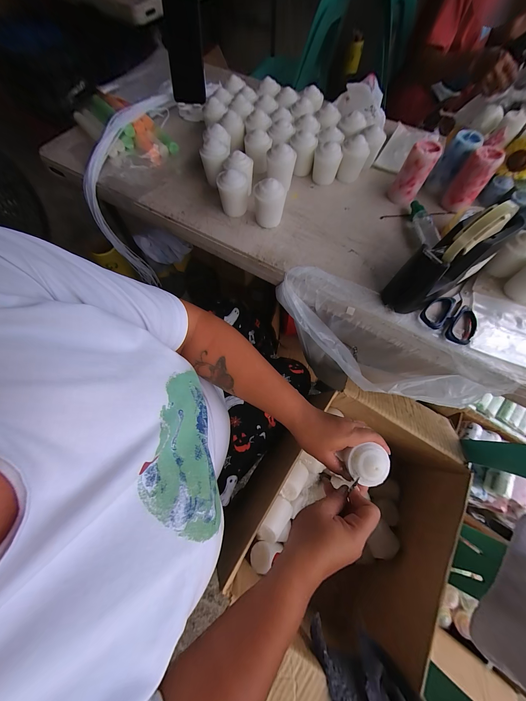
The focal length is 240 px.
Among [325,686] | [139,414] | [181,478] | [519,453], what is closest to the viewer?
[139,414]

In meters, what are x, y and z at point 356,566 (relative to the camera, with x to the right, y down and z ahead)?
(0.198, 0.458, 0.505)

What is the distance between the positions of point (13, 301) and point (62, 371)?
53 mm

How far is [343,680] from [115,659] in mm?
347

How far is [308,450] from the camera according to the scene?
0.328m

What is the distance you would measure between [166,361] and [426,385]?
40.2 cm

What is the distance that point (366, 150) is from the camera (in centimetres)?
48.3

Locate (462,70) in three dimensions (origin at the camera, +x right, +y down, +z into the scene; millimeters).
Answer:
(716, -1005, 855)

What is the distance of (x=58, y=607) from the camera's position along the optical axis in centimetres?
13.4

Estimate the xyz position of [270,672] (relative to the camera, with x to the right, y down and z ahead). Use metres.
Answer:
(0.007, 0.292, 0.216)

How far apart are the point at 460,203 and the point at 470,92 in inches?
35.68

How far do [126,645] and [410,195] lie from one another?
28.48 inches

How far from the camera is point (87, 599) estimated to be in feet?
0.467

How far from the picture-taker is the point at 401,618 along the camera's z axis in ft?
1.317

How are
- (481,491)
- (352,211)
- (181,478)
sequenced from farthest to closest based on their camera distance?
(481,491) → (352,211) → (181,478)

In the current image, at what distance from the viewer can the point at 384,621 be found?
1.355 ft

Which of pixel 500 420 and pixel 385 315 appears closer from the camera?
pixel 385 315

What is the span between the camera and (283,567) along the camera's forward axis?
0.240 meters

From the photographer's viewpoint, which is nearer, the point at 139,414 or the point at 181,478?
the point at 139,414

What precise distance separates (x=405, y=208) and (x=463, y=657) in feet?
3.741

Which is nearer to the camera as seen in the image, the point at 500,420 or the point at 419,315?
the point at 419,315

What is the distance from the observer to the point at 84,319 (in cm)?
18.5

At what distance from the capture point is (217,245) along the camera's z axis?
0.470 metres
